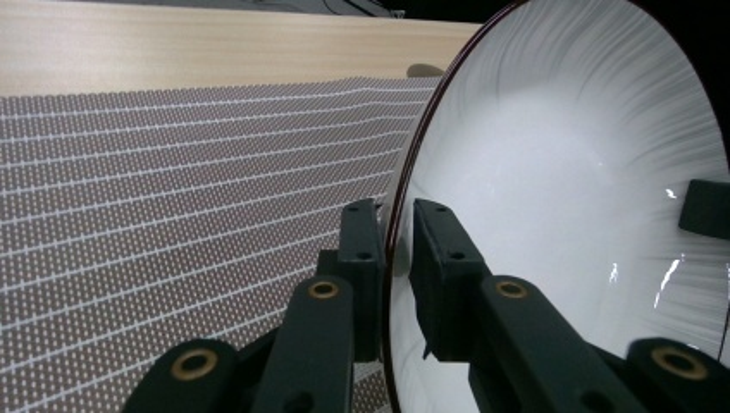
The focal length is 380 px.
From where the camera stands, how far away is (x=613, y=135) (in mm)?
169

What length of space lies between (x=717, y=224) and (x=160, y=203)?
0.774 ft

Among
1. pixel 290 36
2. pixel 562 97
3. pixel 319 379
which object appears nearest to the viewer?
pixel 319 379

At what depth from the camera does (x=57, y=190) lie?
0.143m

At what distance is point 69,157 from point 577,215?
22.1 cm

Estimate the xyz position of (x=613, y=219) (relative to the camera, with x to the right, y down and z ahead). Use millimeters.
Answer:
(118, 6, 176)

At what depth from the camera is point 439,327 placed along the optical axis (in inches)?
2.88

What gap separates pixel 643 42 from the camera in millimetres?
139

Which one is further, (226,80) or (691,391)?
(226,80)

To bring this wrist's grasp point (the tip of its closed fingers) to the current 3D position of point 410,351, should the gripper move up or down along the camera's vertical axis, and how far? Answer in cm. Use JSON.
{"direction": "down", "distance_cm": 3.1}

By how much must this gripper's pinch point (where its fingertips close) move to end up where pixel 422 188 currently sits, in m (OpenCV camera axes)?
(0.008, -0.013, 0.004)

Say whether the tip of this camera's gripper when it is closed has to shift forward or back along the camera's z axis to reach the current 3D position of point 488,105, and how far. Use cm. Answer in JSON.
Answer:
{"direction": "forward", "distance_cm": 2.2}

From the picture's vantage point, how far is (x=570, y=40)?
0.133 meters

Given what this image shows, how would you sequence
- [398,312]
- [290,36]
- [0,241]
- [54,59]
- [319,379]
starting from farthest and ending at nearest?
1. [290,36]
2. [54,59]
3. [0,241]
4. [398,312]
5. [319,379]

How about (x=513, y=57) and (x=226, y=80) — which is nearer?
(x=513, y=57)

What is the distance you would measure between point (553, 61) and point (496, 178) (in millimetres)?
48

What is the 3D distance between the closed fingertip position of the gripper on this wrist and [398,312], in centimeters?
2.6

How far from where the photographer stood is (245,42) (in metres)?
0.236

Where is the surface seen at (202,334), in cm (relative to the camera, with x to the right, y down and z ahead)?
(-5.8, 4.6, 13.3)

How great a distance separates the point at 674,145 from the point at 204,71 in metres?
0.238

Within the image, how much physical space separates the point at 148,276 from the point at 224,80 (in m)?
0.121

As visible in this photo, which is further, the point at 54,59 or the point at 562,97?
the point at 54,59

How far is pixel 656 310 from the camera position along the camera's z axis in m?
0.168

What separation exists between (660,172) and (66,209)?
253 mm

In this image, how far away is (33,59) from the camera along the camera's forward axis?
173mm

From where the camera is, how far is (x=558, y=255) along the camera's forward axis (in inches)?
6.53

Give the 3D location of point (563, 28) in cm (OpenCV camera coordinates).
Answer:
(6.8, -6.1, 12.6)
